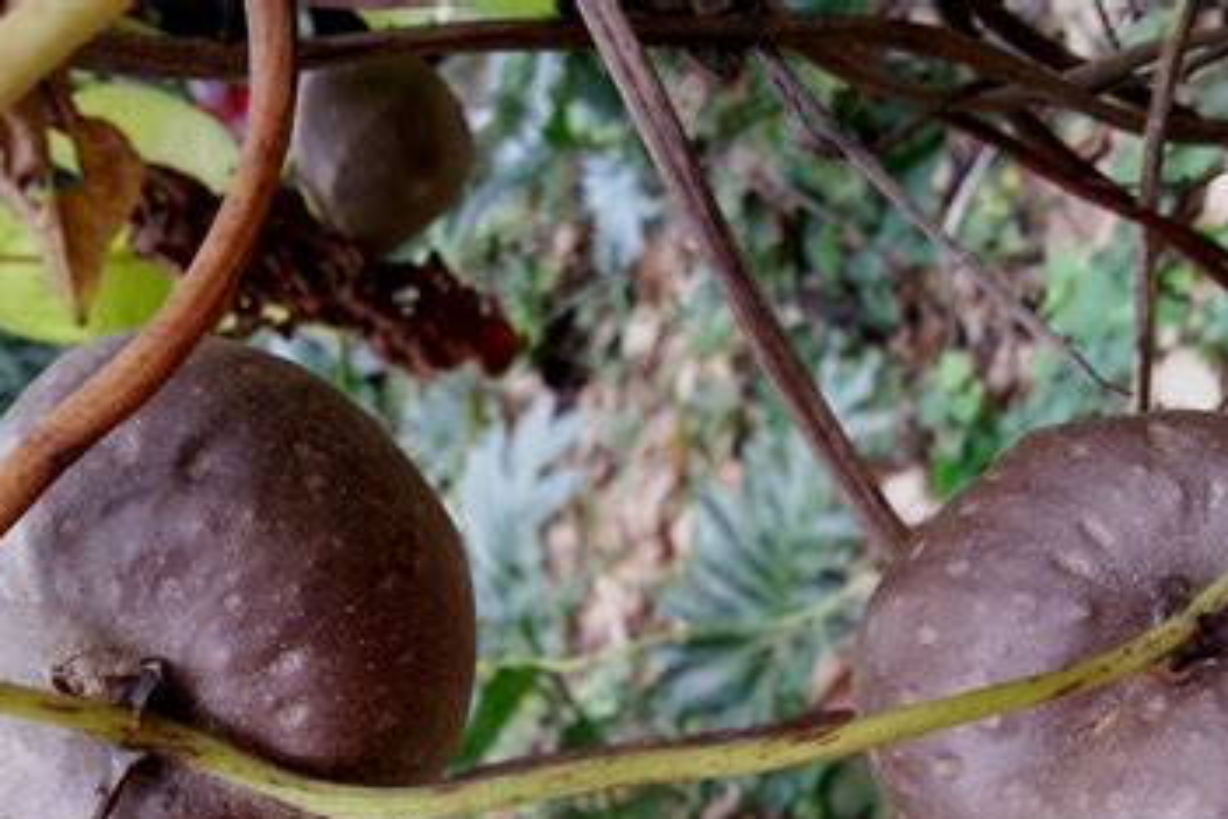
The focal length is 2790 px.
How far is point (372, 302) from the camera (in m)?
0.617
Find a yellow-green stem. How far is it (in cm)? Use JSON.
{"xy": [537, 768], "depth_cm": 36.8}
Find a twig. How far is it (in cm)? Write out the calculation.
Location: (918, 215)
Endpoints: (757, 57), (1124, 393)
Span in the image = sqrt((1124 - 757)^2 + (393 - 57)^2) = 498 px
Actual span: about 8.9 cm
Distance = focal length * actual span / span in the image = 2790 * 8.9 / 498 = 49.9 cm
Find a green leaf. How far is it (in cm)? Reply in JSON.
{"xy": [22, 281], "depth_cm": 66.2}
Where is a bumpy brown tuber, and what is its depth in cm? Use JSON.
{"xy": [222, 635], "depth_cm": 42.7}
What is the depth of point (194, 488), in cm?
43.3
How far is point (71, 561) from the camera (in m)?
0.433
